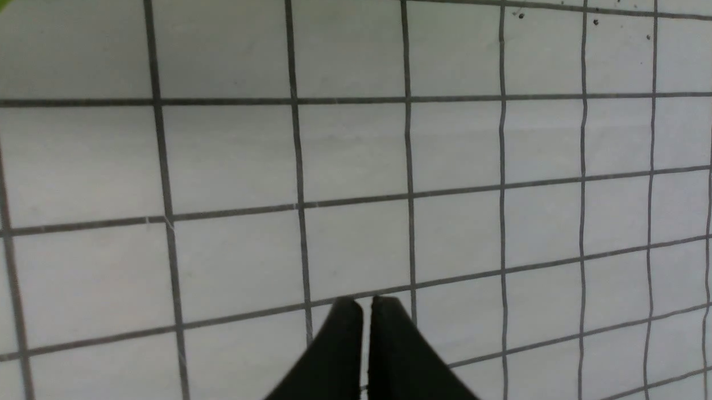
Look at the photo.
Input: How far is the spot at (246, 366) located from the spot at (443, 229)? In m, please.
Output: Roughly 0.10 m
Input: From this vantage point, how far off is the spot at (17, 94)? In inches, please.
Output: Roughly 6 in
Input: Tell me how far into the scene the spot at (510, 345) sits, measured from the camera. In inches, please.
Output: Roughly 10 in
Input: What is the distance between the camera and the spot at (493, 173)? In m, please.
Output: Roughly 0.24 m
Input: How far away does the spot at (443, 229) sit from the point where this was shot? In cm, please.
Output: Roughly 23 cm
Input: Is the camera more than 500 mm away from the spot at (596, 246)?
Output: No
